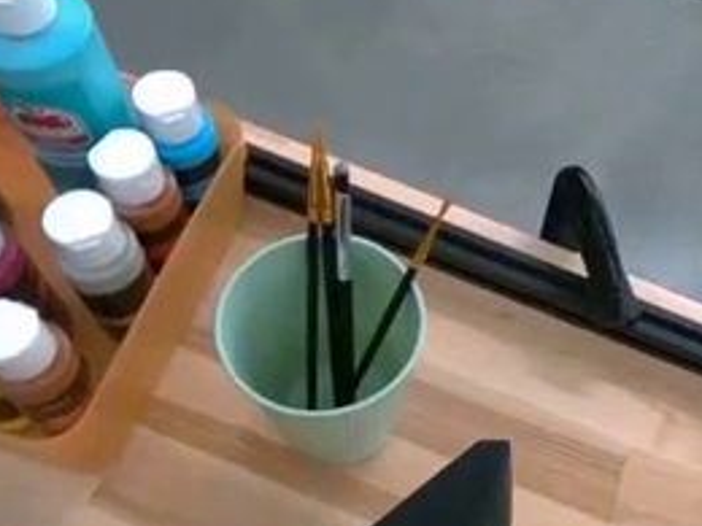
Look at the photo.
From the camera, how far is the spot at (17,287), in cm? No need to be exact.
about 43 centimetres

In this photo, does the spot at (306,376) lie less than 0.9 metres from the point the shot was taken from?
yes

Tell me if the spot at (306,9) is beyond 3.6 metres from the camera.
no

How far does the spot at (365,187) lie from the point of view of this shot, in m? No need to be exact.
about 0.50 metres

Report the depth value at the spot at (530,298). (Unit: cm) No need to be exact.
about 48 centimetres

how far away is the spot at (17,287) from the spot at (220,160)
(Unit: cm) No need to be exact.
about 11 centimetres

